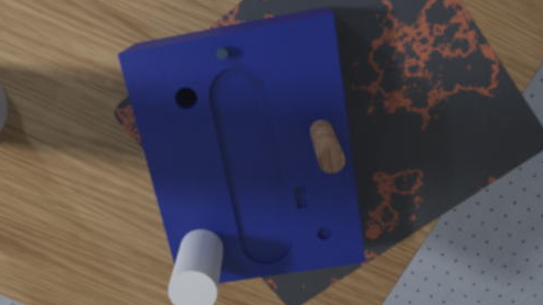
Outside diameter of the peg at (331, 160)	18 millimeters
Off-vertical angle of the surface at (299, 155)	90 deg
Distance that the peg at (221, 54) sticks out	13 millimeters
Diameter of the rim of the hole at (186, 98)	18 millimeters
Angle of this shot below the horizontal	71 deg
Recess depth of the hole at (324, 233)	5 millimeters
